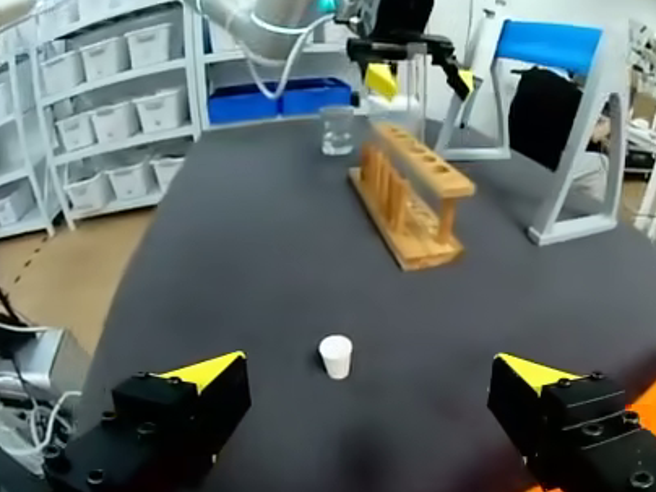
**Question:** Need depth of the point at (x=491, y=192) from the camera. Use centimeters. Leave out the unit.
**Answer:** 47

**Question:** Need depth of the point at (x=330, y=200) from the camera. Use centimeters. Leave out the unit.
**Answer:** 46

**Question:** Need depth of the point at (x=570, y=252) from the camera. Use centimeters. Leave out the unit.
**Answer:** 33

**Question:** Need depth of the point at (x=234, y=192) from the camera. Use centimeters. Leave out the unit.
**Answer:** 50

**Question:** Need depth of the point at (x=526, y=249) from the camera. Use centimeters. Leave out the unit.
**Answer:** 34

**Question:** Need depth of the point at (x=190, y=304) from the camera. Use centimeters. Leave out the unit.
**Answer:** 30

